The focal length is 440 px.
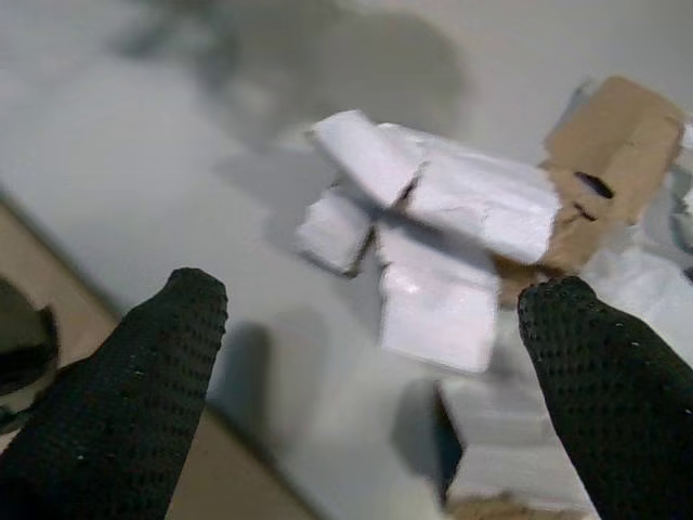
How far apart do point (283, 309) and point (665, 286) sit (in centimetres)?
12.0

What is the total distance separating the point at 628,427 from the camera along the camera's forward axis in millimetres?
64

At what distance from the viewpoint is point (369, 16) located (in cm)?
22.4

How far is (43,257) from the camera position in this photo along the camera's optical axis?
0.399 feet

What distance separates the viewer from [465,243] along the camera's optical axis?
15.3 cm

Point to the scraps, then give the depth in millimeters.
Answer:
[433,239], 149 millimeters

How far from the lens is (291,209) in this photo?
154 millimetres

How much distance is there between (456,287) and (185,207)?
9.3 centimetres

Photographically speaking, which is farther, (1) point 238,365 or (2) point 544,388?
(1) point 238,365

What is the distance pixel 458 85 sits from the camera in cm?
22.2

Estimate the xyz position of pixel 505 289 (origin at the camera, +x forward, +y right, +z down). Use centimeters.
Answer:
(16.4, 5.9, 1.3)

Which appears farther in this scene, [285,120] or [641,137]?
[641,137]

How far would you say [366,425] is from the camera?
0.423 ft

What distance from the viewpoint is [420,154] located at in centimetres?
14.5

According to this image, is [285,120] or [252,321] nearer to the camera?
[252,321]

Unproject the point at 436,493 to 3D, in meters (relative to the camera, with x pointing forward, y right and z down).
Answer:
(0.127, 0.026, 0.069)

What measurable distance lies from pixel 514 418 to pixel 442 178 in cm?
7.7

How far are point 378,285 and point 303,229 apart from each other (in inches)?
1.28
